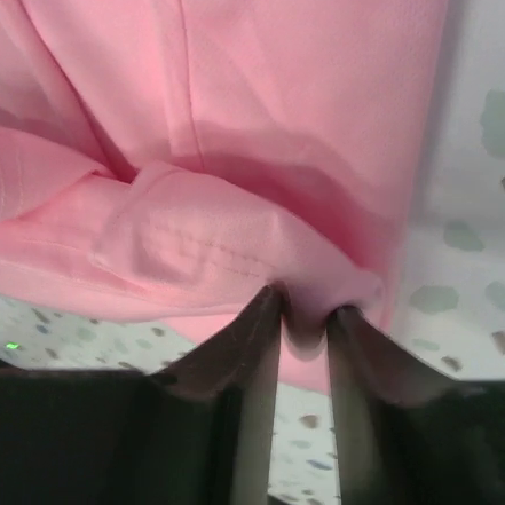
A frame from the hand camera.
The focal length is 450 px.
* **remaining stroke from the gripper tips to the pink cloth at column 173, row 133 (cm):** 5.1
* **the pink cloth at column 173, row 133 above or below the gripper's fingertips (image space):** above
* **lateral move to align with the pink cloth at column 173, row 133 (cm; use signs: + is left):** 4.6
